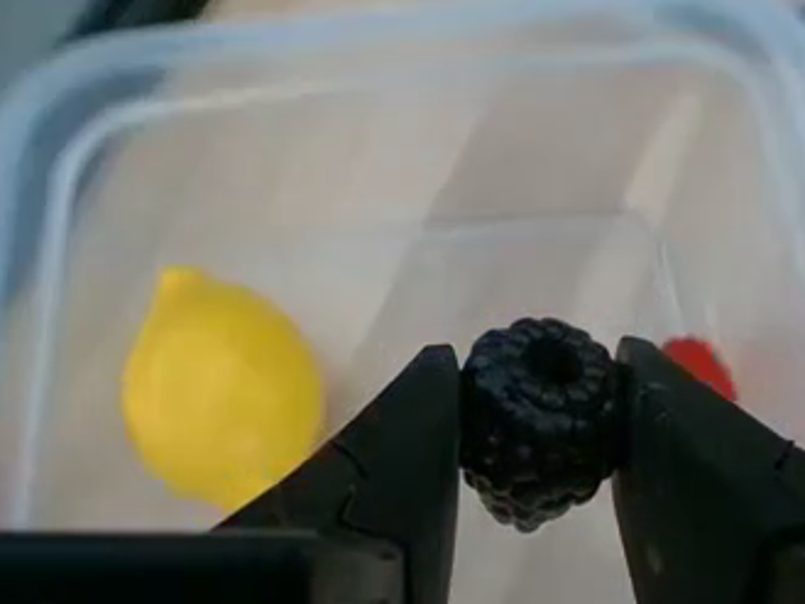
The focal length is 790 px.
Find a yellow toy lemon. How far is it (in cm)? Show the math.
Location: (221, 392)
Opposite edges: (186, 495), (261, 298)
Size in pixels = √((261 - 186)² + (495 - 298)²) = 211 px
Physical size ≈ 4.4 cm
Distance from the camera = focal length · physical size / size in pixels = 790 · 4.4 / 211 = 16.5 cm
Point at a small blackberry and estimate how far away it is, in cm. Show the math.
Location: (541, 372)
Opposite edges: (537, 527), (544, 322)
Size in pixels = √((544 - 537)² + (527 - 322)²) = 205 px
Physical size ≈ 2.6 cm
Distance from the camera = focal length · physical size / size in pixels = 790 · 2.6 / 205 = 10.0 cm
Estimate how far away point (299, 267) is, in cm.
21.7
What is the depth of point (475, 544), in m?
0.186
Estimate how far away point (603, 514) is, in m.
0.188
